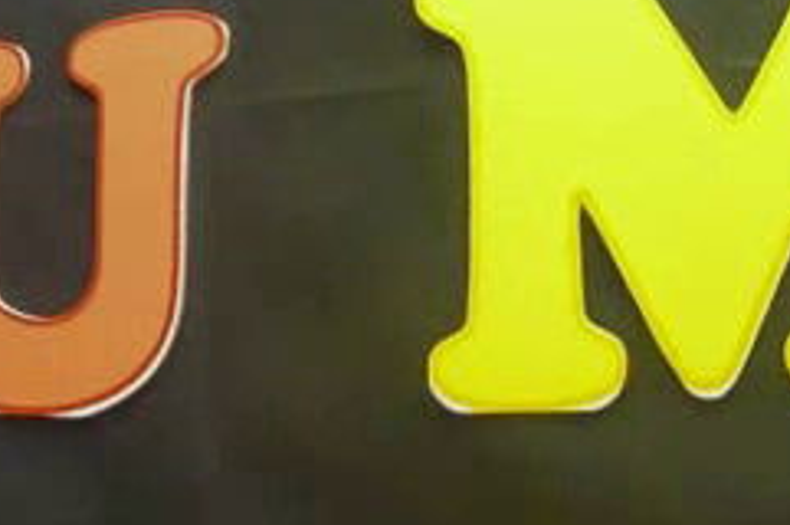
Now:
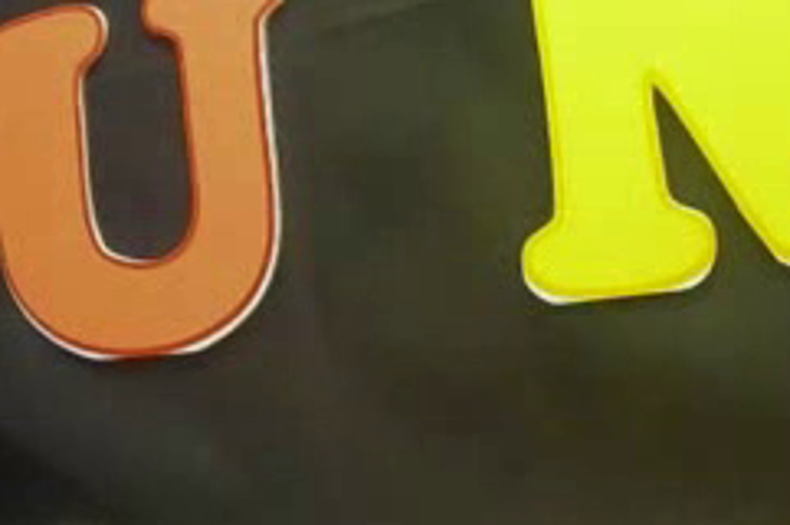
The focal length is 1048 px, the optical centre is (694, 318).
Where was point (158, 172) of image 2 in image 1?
[64, 227]
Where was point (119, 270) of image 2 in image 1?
[12, 324]
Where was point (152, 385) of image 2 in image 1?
[36, 445]
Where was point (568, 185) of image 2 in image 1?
[484, 294]
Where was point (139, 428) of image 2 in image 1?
[20, 487]
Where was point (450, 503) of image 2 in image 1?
out of view
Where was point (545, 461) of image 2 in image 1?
out of view
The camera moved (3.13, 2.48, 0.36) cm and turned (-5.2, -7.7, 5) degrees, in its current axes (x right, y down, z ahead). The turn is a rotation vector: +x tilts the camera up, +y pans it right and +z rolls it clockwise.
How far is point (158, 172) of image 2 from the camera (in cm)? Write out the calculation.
In image 1: (64, 227)
Lens distortion: too large to triangulate
Depth ≈ 70.4 cm
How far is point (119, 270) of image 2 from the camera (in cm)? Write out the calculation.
In image 1: (12, 324)
Lens distortion: too large to triangulate
Depth ≈ 71.9 cm
